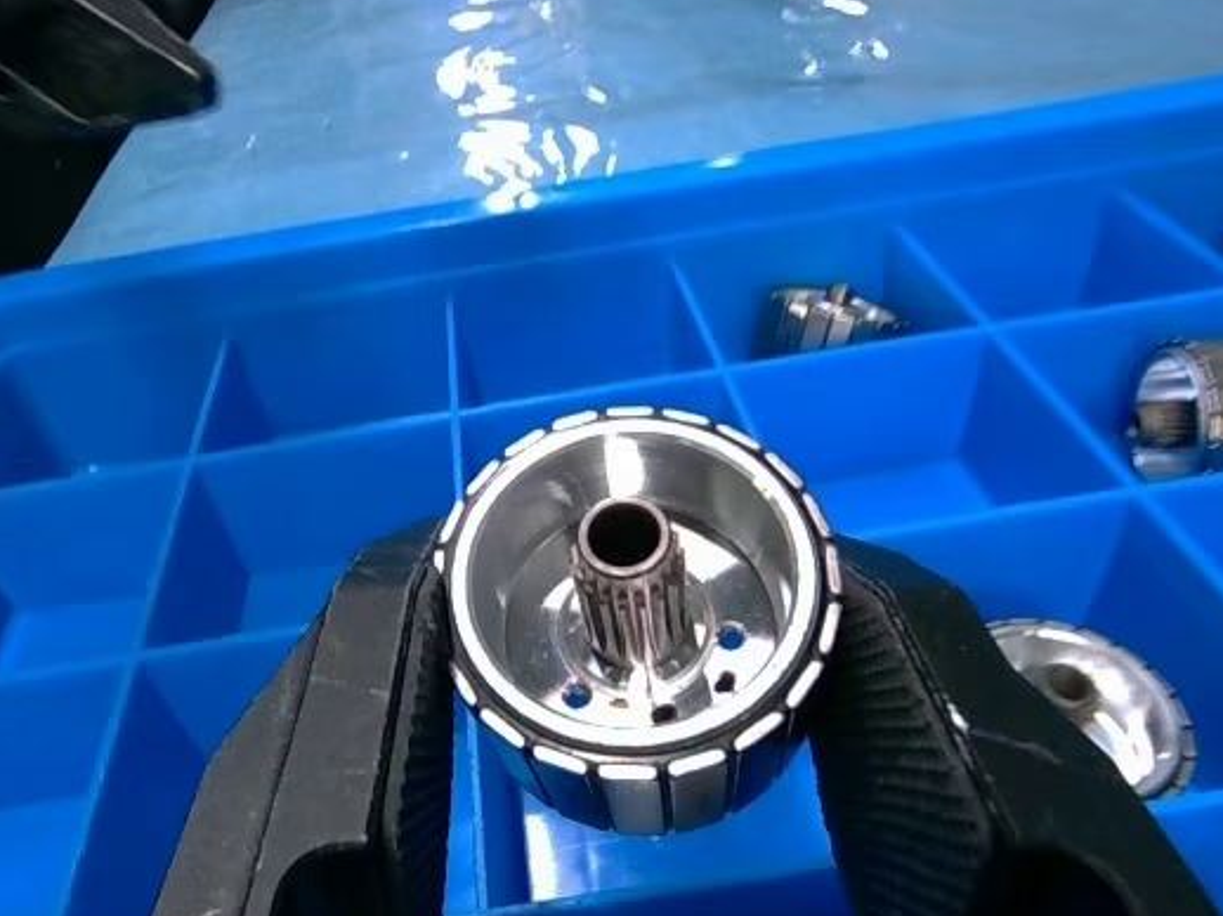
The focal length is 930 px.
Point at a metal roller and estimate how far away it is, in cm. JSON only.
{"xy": [636, 617], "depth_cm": 8.1}
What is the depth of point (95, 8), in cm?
8.6
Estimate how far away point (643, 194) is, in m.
0.203
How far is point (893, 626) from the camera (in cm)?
7.5
